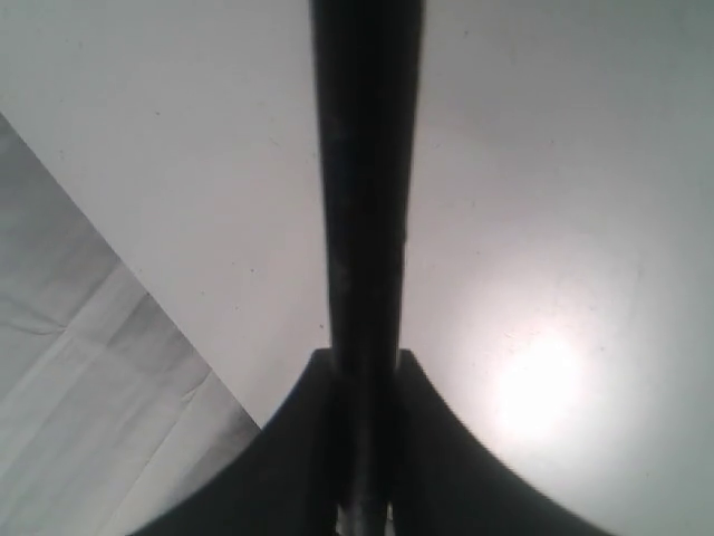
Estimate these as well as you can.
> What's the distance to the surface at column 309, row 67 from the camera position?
I'd say 14.3 cm.
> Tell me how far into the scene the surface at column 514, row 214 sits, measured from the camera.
Depth: 14.5 cm.
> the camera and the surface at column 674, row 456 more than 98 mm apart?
yes
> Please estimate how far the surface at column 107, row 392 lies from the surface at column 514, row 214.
My estimate is 53.3 cm.
